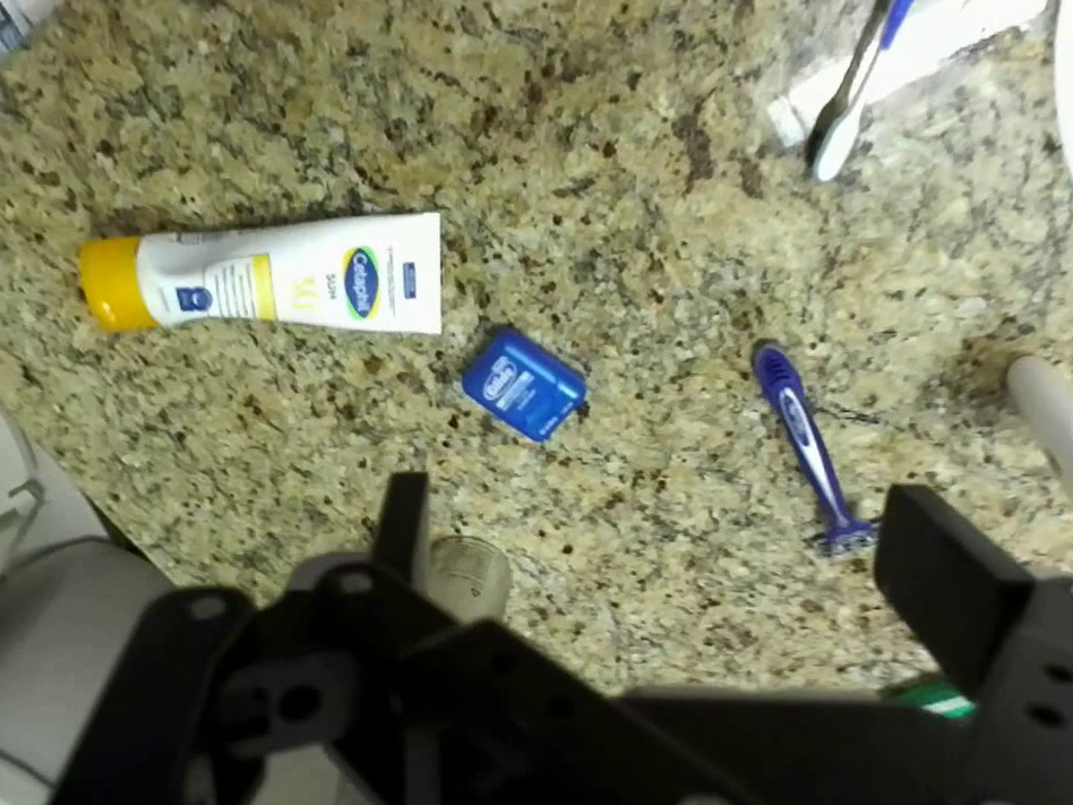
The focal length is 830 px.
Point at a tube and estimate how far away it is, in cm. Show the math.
Position in the image: (293, 277)
Edges: (79, 273), (441, 273)
Size in the image = 441 - 79 = 362 px
Real size ~ 16.2 cm
Distance from the camera = focal length * real size / size in the image = 830 * 16.2 / 362 = 37.1 cm
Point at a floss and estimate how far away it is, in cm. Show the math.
Position in the image: (523, 386)
Edges: (479, 353), (567, 416)
Size in the image = sqrt((567 - 479)**2 + (416 - 353)**2) = 108 px
Real size ~ 5.2 cm
Distance from the camera = focal length * real size / size in the image = 830 * 5.2 / 108 = 40.0 cm
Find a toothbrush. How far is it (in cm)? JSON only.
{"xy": [877, 50], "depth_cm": 30.8}
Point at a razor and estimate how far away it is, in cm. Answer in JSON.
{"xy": [809, 447], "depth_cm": 38.3}
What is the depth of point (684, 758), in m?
0.07
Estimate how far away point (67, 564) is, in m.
1.17
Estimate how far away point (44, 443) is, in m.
0.50
